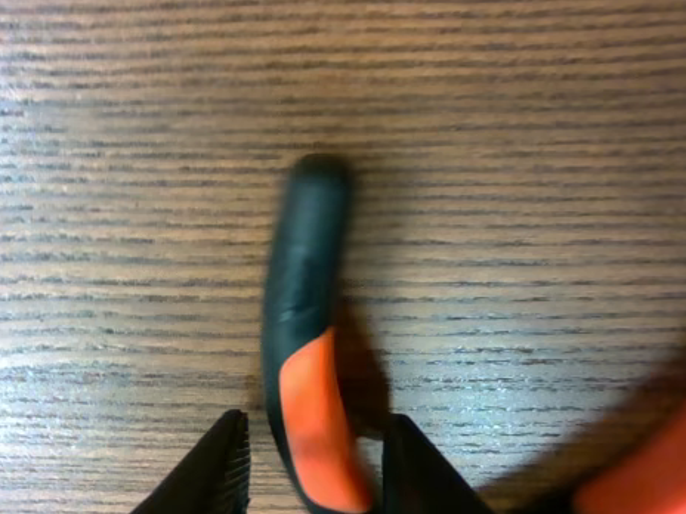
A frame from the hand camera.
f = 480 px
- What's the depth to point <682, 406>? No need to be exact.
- 10 cm.
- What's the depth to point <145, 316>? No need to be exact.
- 9 cm.
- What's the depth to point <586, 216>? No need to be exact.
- 9 cm.
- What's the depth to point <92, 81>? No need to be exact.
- 8 cm.
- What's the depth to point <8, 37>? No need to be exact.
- 7 cm.
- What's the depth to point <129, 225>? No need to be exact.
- 8 cm.
